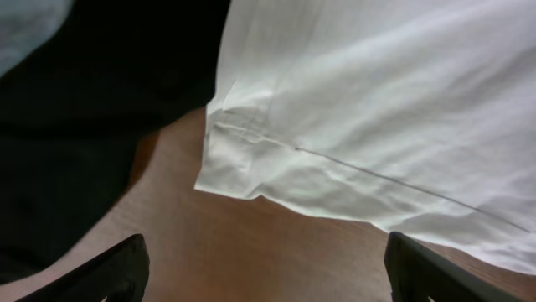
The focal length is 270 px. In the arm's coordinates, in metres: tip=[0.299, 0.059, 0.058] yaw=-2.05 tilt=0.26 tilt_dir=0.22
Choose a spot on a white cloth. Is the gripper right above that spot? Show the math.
White cloth: at (371, 127)
Going straight down, the gripper lands at: (286, 179)
Offset right in the picture ~ 0.045 m
Offset up in the picture ~ 0.033 m
Picture right, in the arm's axes = (cos(yaw), sin(yaw)) = (cos(-2.05), sin(-2.05)) = (-0.461, -0.887)
Picture up, in the arm's axes = (-sin(yaw), cos(yaw)) = (0.887, -0.461)
Move = offset right * picture right + offset up * picture up = 0.045 * (-0.461, -0.887) + 0.033 * (0.887, -0.461) = (0.009, -0.055) m
Goal = tip + move = (0.299, 0.059) + (0.009, -0.055) = (0.308, 0.004) m
Distance to move = sqrt(0.009**2 + (-0.055)**2) = 0.056 m
Lined up (within 0.02 m)? 0.056 >= 0.02, so no
